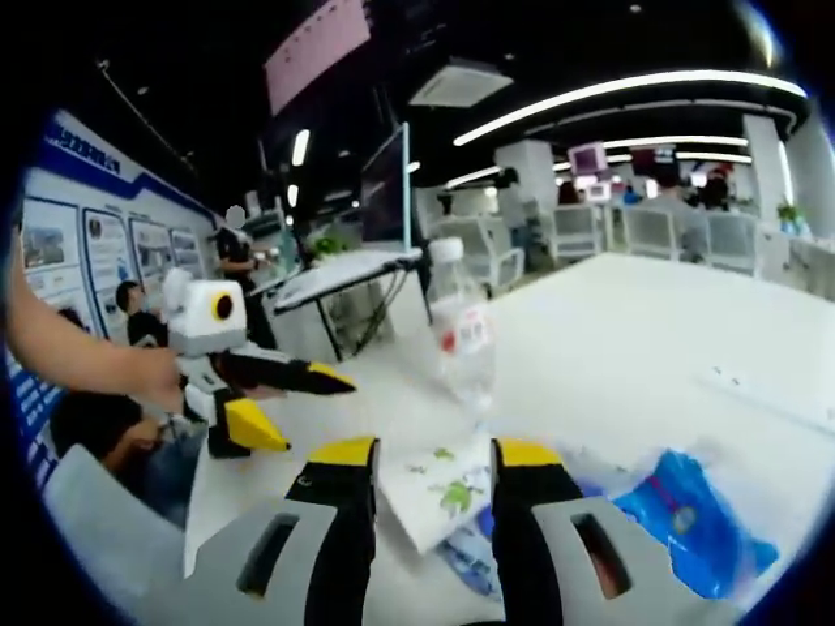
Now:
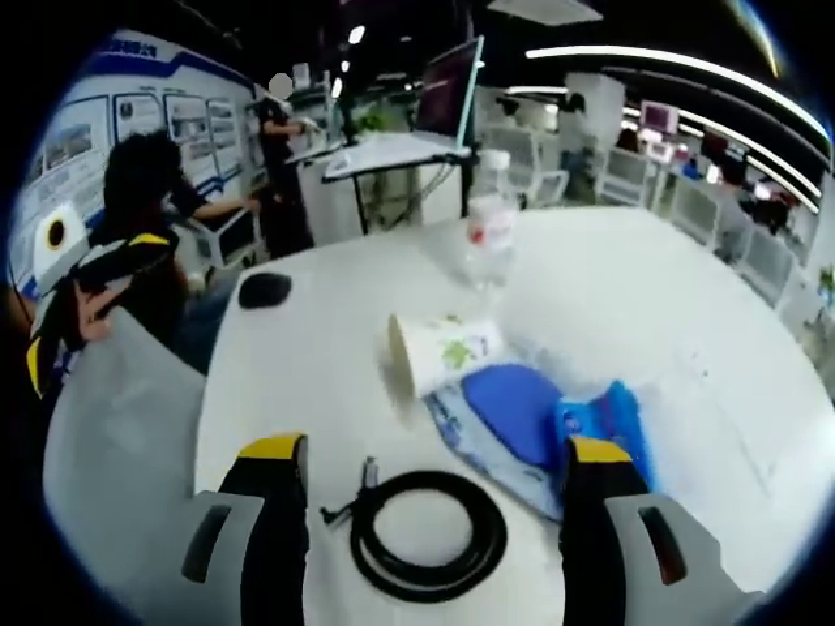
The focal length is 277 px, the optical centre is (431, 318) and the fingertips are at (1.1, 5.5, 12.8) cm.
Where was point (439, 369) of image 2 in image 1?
[442, 519]
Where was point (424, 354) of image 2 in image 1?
[417, 507]
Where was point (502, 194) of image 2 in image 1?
[464, 289]
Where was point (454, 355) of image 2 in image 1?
[455, 498]
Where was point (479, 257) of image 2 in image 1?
[456, 365]
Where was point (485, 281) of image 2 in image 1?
[471, 388]
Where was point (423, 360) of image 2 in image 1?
[418, 516]
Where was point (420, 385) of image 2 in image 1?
[426, 539]
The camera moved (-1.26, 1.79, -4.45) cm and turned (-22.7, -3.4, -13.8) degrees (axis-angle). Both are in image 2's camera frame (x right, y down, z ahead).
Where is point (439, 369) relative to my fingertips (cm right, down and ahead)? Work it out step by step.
In image 1: (442, 519)
Lens distortion: too large to triangulate
Depth by eye ≈ 20.7 cm
Right of the camera = (x - centre x) * depth / focal length = (439 - 431) * 20.7 / 277 = 0.6 cm
Down from the camera = (y - centre y) * depth / focal length = (369 - 318) * 20.7 / 277 = 3.8 cm
From the fingertips = (right, down, depth) - fingertips = (0.6, 3.8, 20.7) - (1.1, 5.5, 12.8) = (-0.5, -1.7, 7.9) cm
Would the fingertips close on that exact spot? no
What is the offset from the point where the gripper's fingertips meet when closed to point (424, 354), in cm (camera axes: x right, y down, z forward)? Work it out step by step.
In image 1: (417, 507)
Lens distortion: too large to triangulate
Depth by eye ≈ 20.2 cm
Right of the camera = (x - centre x) * depth / focal length = (424 - 431) * 20.2 / 277 = -0.5 cm
Down from the camera = (y - centre y) * depth / focal length = (354 - 318) * 20.2 / 277 = 2.6 cm
From the fingertips = (right, down, depth) - fingertips = (-0.5, 2.6, 20.2) - (1.1, 5.5, 12.8) = (-1.6, -2.9, 7.4) cm
Would the fingertips close on that exact spot? no
